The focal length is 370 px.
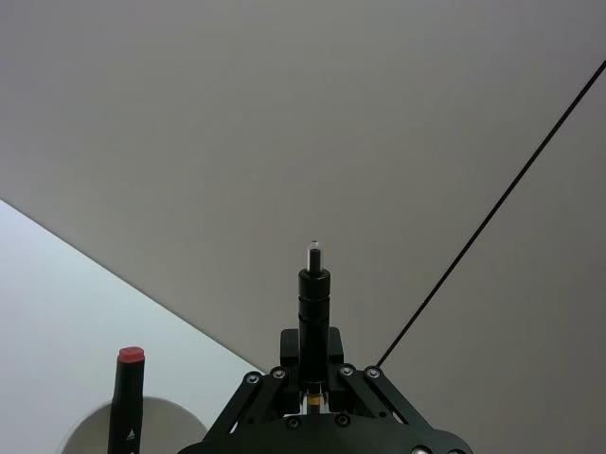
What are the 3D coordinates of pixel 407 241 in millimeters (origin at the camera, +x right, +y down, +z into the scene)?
(107, 14, 371)

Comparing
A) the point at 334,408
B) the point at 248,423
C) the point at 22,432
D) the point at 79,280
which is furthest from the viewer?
the point at 79,280

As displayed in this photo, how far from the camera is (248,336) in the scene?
1.521 ft

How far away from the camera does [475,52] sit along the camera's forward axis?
0.305m

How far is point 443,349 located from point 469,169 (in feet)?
0.630

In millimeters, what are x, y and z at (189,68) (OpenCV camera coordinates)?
(-113, -163, 381)

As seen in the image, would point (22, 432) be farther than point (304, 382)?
Yes

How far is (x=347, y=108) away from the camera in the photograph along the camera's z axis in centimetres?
34.9

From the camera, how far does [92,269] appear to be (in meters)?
0.470

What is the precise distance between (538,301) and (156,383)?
15.57 inches

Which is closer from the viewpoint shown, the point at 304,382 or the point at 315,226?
the point at 304,382

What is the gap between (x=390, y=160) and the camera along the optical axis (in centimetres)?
35.2

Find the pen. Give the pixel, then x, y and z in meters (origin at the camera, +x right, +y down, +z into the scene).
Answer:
(313, 313), at (0.005, 0.031, 0.135)

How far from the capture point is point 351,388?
0.419ft

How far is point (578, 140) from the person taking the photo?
0.302m

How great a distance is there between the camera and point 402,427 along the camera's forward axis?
9.8cm

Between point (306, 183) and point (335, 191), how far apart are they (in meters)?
0.031

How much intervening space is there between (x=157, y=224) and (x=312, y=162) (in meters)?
0.210
